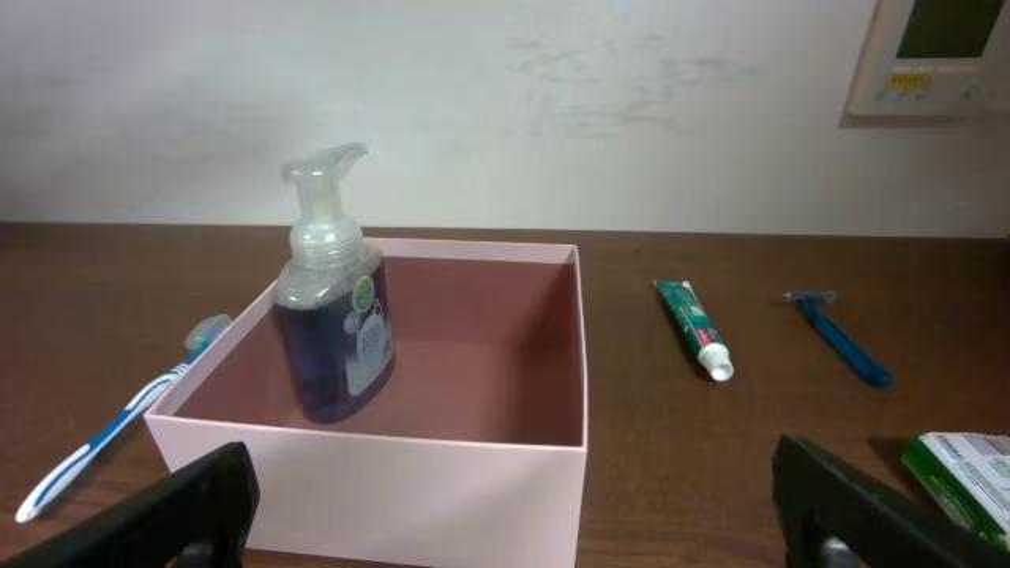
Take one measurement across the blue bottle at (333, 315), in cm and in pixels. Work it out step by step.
Real size ≈ 17.2 cm
Opposite edges: (312, 155), (347, 415)
Size in pixels = √((347 − 312)² + (415 − 155)²) = 262 px
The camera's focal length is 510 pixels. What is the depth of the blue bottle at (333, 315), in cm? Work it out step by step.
Distance = focal length × real size / size in pixels = 510 × 17.2 / 262 = 33.5 cm
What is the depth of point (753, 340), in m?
0.426
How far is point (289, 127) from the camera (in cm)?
58.6
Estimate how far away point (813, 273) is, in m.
0.527
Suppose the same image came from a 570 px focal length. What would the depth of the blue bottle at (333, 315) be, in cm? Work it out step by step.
Distance = focal length × real size / size in pixels = 570 × 17.2 / 262 = 37.4 cm
